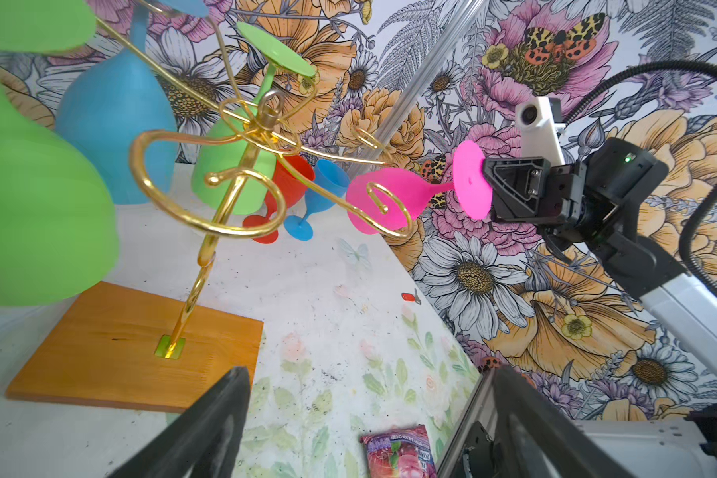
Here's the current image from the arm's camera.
Tell me how far the end effector's fingertips are from the rack at (247, 135).
6.5 inches
